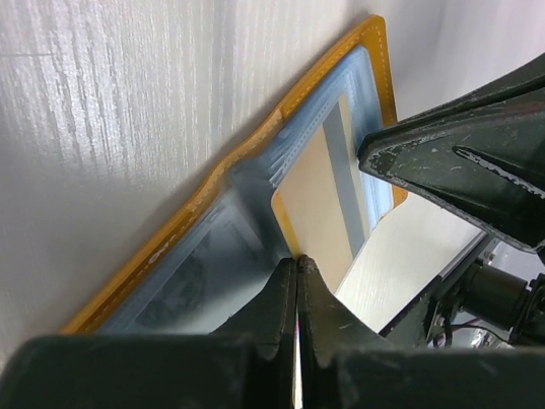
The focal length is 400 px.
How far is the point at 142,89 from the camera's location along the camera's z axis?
0.097 meters

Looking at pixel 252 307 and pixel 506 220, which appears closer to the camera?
pixel 252 307

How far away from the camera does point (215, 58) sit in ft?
0.355

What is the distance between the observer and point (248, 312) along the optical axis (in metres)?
0.093

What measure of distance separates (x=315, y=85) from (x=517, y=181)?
8.6 cm

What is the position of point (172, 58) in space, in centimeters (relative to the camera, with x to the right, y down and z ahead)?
(-2.4, -3.6, 9.9)

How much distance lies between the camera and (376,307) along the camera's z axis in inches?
11.19

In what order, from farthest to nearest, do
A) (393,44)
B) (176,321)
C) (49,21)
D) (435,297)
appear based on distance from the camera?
(435,297)
(393,44)
(176,321)
(49,21)

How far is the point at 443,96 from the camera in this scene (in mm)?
233

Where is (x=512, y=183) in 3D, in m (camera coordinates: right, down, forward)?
(0.098, -0.009, 0.156)

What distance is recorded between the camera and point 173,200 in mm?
114

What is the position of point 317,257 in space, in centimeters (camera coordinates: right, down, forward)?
(1.9, 2.2, 16.7)

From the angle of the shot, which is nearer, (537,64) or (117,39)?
(117,39)

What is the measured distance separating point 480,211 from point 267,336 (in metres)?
0.125

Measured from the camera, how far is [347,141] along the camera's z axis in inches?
6.06

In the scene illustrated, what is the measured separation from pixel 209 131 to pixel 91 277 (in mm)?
50

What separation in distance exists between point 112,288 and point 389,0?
146 mm

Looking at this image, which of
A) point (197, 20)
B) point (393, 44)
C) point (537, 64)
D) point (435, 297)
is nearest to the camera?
point (197, 20)

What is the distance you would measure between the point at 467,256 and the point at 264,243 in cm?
38.0

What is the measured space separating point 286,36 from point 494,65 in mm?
231

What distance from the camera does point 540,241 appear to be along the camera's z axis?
6.01 inches

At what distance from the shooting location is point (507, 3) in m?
0.259

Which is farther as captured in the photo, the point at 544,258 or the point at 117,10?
the point at 544,258
